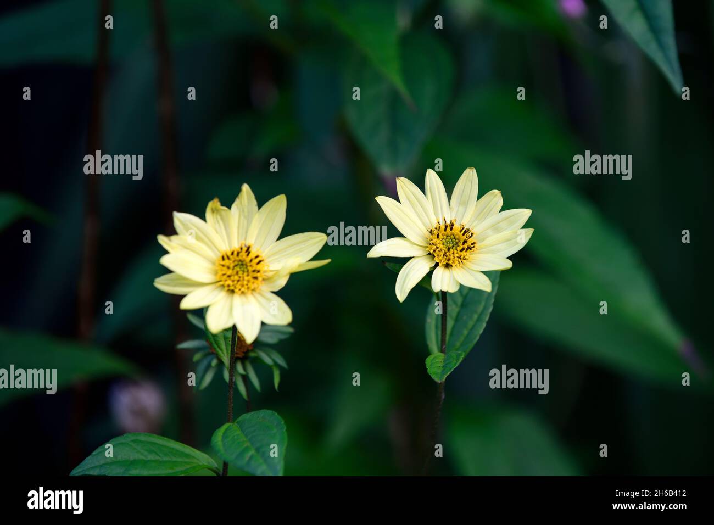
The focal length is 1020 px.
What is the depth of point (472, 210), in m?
0.396
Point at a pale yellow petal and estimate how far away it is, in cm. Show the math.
Location: (294, 249)
Edges: (266, 258), (326, 237)
Apparent size = sqrt((326 - 266)**2 + (258 - 237)**2) = 64 px
Actual size ~ 2.4 cm
Depth = focal length * actual size / apparent size = 1020 * 2.4 / 64 = 38.2 cm
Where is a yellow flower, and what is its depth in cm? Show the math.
Location: (236, 263)
Edges: (154, 281), (322, 246)
Apparent size = sqrt((322 - 154)**2 + (281 - 246)**2) = 172 px
Actual size ~ 6.5 cm
Depth = focal length * actual size / apparent size = 1020 * 6.5 / 172 = 38.5 cm
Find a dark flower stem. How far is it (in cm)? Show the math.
Location: (230, 383)
Edges: (226, 474), (234, 324)
Apparent size = sqrt((234 - 226)**2 + (474 - 324)**2) = 150 px
Actual size ~ 5.5 cm
Depth = focal length * actual size / apparent size = 1020 * 5.5 / 150 = 37.4 cm
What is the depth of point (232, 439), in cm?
38.1
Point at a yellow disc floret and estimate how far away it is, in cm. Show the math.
Location: (240, 269)
Edges: (216, 273), (265, 264)
Apparent size = sqrt((265 - 216)**2 + (273 - 264)**2) = 50 px
Actual size ~ 1.9 cm
Depth = focal length * actual size / apparent size = 1020 * 1.9 / 50 = 38.8 cm
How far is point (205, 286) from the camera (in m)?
0.383
